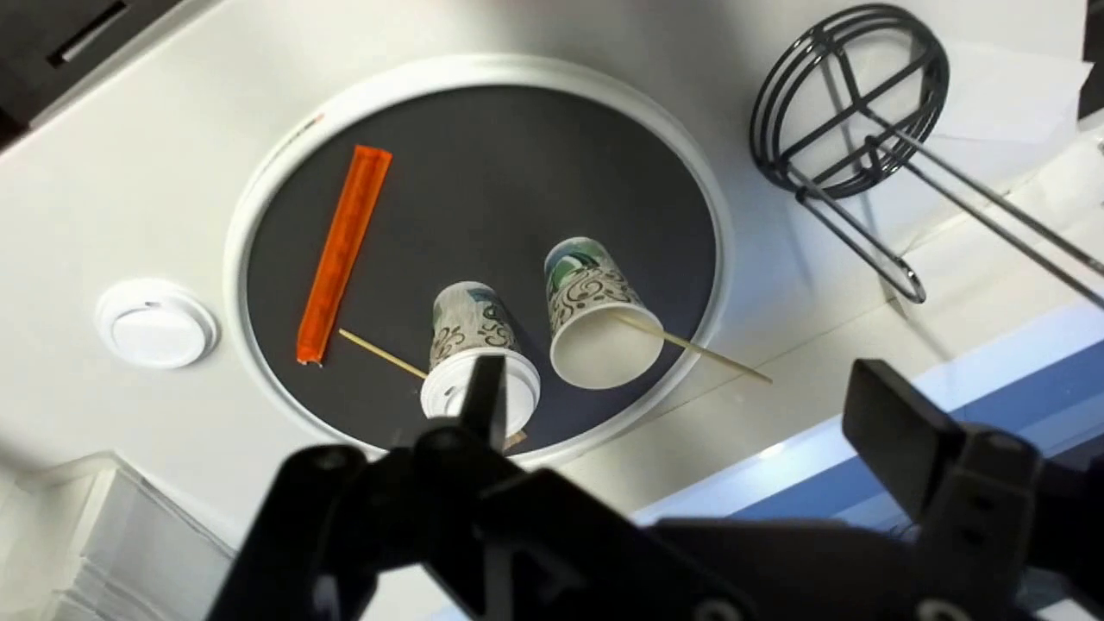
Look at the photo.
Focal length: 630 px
How long does the cup near [604, 352] measure from end to end? Give it in inches. No need to be exact. Answer: about 5 inches
Would you mind estimating how wide the cup near [604, 352] is? Give it in inches. No need to be exact. Answer: about 3 inches
Find the depth of the cup near [604, 352]. Give it in inches. No need to be exact. Answer: about 20 inches
Depth to the thin wooden stick near [626, 320], please. Give it in inches. No need to be exact. Answer: about 19 inches
